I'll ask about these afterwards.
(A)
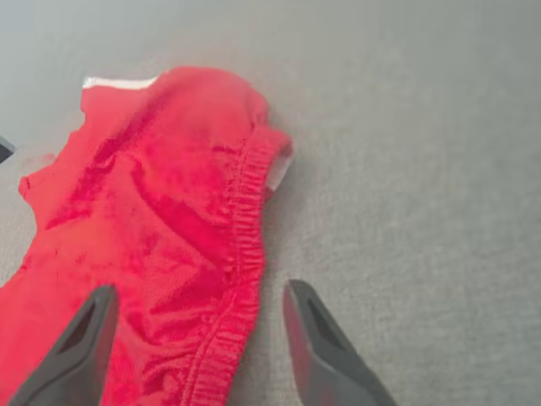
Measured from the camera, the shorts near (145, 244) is 0.22 metres away.
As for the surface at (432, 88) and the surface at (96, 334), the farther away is the surface at (432, 88).
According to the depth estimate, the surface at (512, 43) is 0.22 metres from the camera.
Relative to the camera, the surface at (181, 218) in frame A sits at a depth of 0.22 metres.
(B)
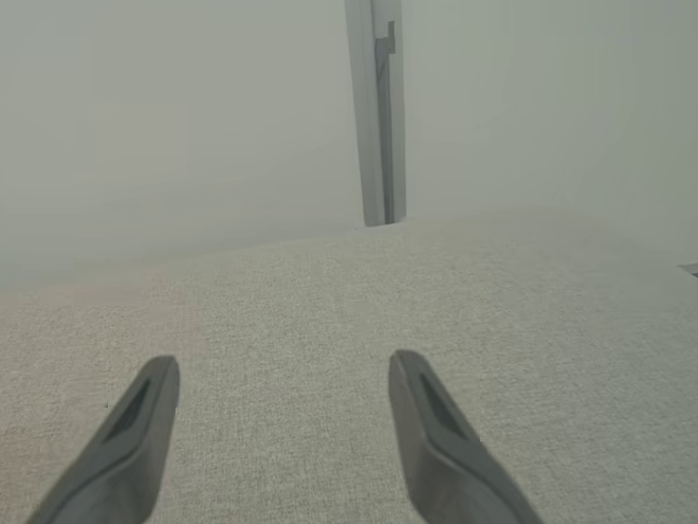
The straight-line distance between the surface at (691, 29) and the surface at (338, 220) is 0.53 metres.
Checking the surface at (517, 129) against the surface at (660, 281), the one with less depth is the surface at (660, 281).
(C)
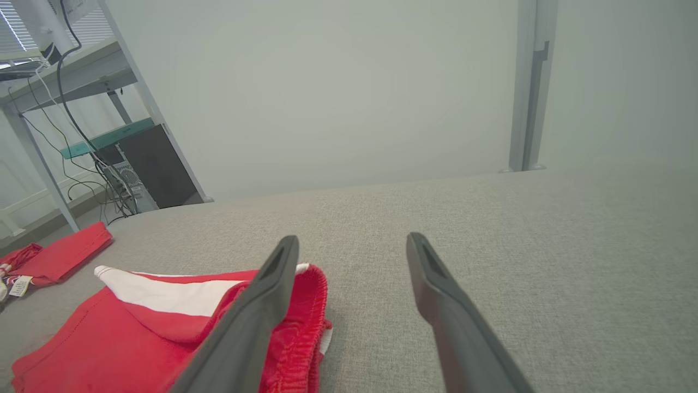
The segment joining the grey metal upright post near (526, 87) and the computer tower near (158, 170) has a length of 1.37 metres.
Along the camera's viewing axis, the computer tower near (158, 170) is 1.18 metres out.
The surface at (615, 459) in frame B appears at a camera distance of 0.24 metres.
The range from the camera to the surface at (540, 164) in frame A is 0.18 metres.
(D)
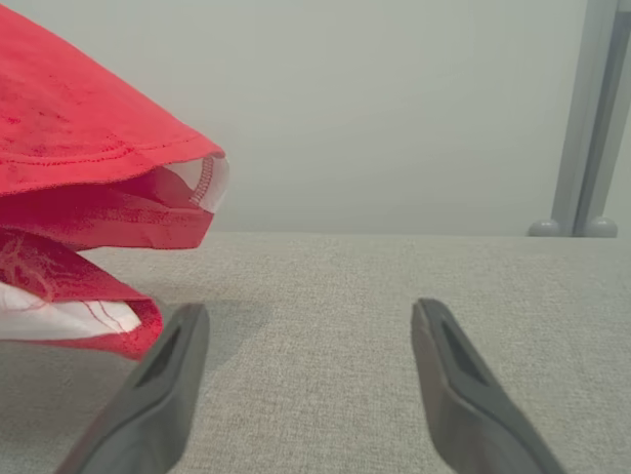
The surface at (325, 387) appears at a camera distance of 0.26 metres.
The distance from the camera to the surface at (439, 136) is 0.62 metres.
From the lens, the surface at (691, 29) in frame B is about 0.76 metres away.
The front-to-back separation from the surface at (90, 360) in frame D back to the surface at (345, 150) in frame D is 0.37 metres.
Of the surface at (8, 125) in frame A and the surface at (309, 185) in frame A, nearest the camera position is the surface at (309, 185) in frame A.
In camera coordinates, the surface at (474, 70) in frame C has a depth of 0.56 metres.
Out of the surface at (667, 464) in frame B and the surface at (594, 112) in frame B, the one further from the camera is the surface at (594, 112) in frame B.
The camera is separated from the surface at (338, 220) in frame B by 0.77 metres.
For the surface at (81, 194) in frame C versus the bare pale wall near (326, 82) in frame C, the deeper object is the surface at (81, 194) in frame C.
